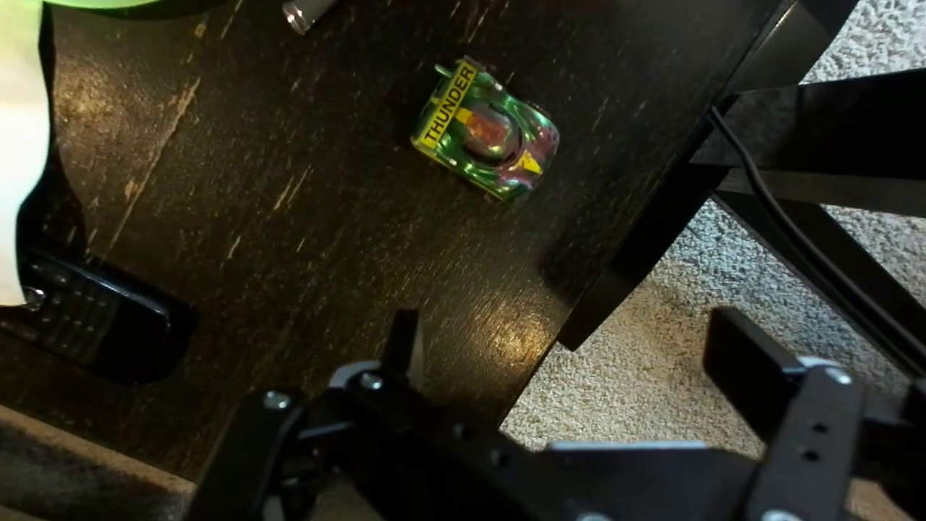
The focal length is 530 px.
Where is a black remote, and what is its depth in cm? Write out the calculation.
Pixel: (101, 318)
Edge pixels: (72, 362), (117, 267)
Size in the image = √((117 - 72)² + (362 - 267)²) = 105 px
Physical size ≈ 5.9 cm
Distance from the camera = focal length × physical size / size in the image = 530 × 5.9 / 105 = 29.8 cm
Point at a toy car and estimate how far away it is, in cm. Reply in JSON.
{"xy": [488, 134], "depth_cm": 27.5}
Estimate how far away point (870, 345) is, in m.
0.889
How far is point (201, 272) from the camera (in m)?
0.317
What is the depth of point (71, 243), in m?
0.306
